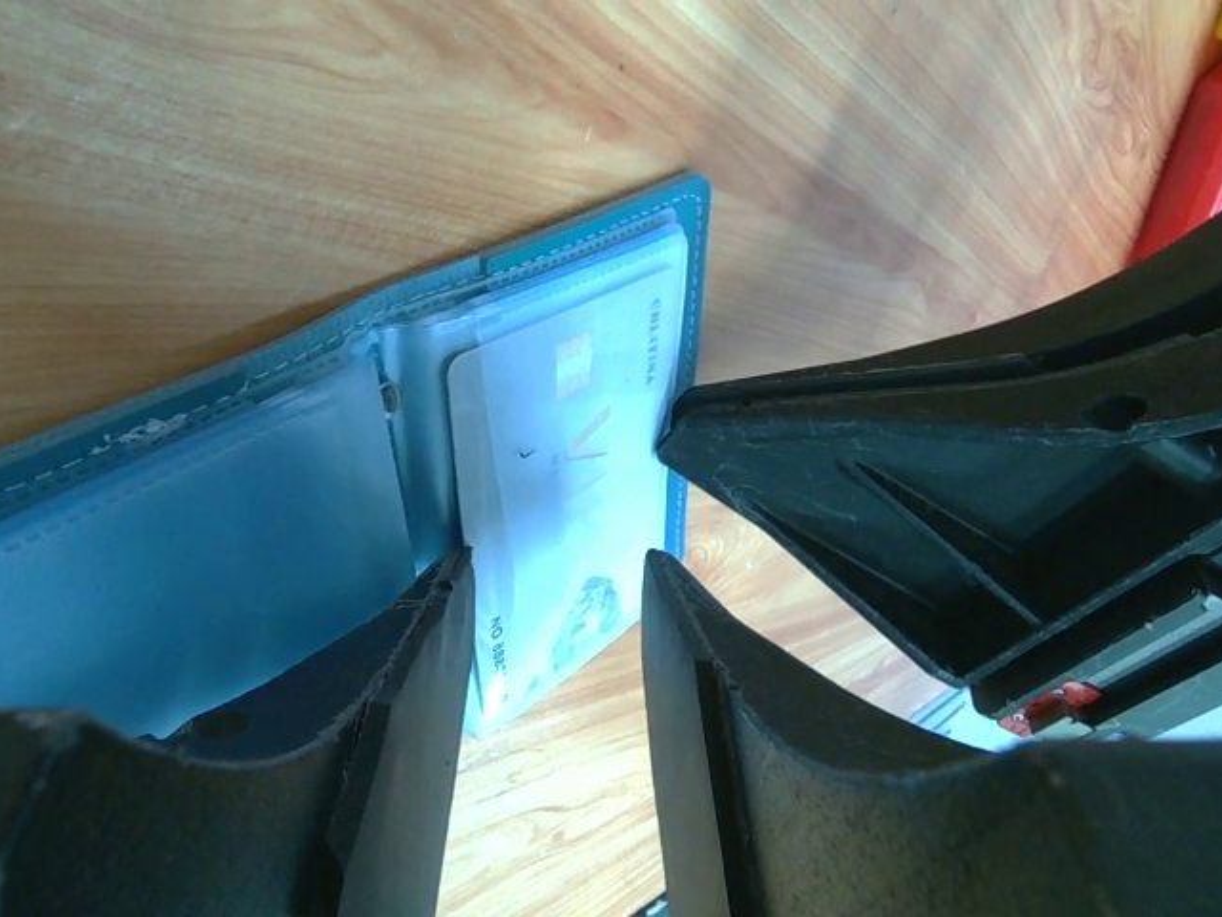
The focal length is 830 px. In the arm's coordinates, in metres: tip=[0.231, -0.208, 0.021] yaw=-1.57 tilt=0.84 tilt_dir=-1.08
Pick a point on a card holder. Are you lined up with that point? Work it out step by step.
Card holder: at (109, 572)
Going straight down, the gripper lands at: (513, 538)
Error right in the image ≈ -0.066 m
Error up in the image ≈ 0.025 m, after correcting for the viewing angle (in raw pixels, the point is below the landing spot)
Image right, in the arm's axes = (cos(yaw), sin(yaw)) = (cos(-1.57), sin(-1.57)) = (0.001, -1.000)
Image up, in the arm's axes = (-sin(yaw), cos(yaw)) = (1.000, 0.001)
Move = error right × image right + error up × image up = -0.066 × (0.001, -1.000) + 0.025 × (1.000, 0.001) = (0.025, 0.066) m
Target = tip + move = (0.231, -0.208) + (0.025, 0.066) = (0.256, -0.142) m
Length of the move = √(0.025² + 0.066²) = 0.071 m
Lined up (within 0.02 m)? 0.071 ≥ 0.02, so no
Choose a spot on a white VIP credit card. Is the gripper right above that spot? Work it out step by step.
White VIP credit card: at (566, 386)
Going straight down, the gripper lands at: (513, 538)
Error right in the image ≈ 0.013 m
Error up in the image ≈ 0.027 m
Image right, in the arm's axes = (cos(yaw), sin(yaw)) = (cos(-1.57), sin(-1.57)) = (0.001, -1.000)
Image up, in the arm's axes = (-sin(yaw), cos(yaw)) = (1.000, 0.001)
Move = error right × image right + error up × image up = 0.013 × (0.001, -1.000) + 0.027 × (1.000, 0.001) = (0.027, -0.013) m
Target = tip + move = (0.231, -0.208) + (0.027, -0.013) = (0.258, -0.221) m
Length of the move = √(0.027² + (-0.013)²) = 0.030 m
Lined up (within 0.02 m)? 0.030 ≥ 0.02, so no
